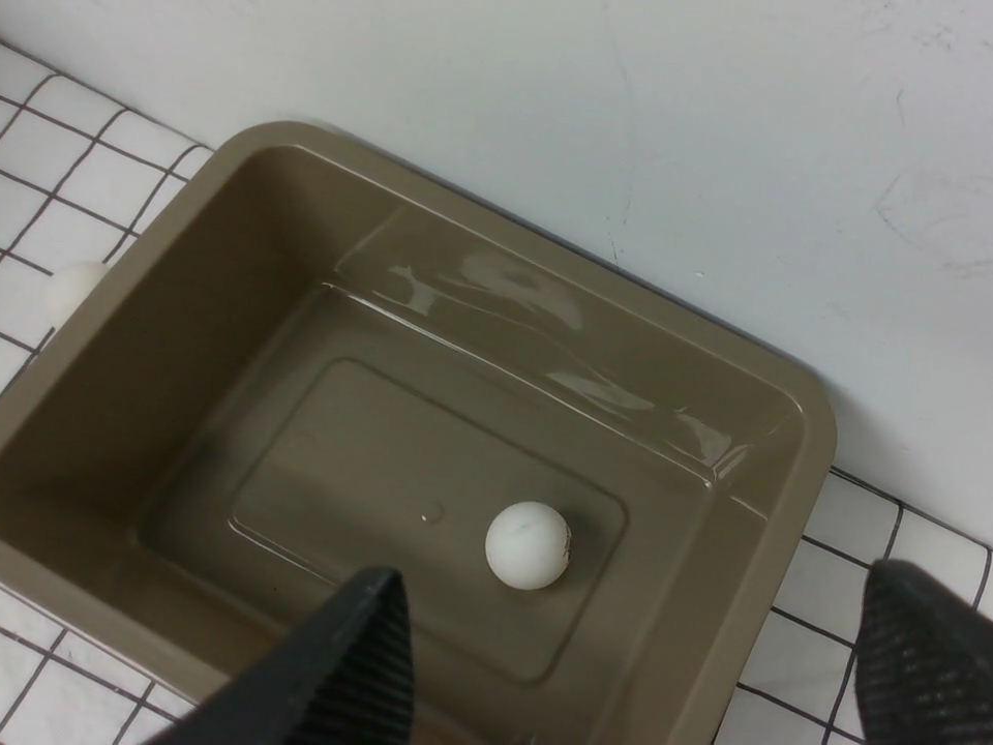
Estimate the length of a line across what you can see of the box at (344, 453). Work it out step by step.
Actual size ≈ 30.6 cm
Opposite edges: (70, 320), (750, 652)
Size in the image = √((750 − 70)² + (652 − 320)²) = 757 px
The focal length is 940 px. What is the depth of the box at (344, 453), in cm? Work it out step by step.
Depth = focal length × actual size / size in the image = 940 × 30.6 / 757 = 38.0 cm
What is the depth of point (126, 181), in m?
0.530
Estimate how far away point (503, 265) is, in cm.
43.2
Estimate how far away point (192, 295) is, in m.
0.426
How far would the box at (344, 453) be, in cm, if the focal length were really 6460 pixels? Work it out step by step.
Depth = focal length × actual size / size in the image = 6460 × 30.6 / 757 = 261.1 cm
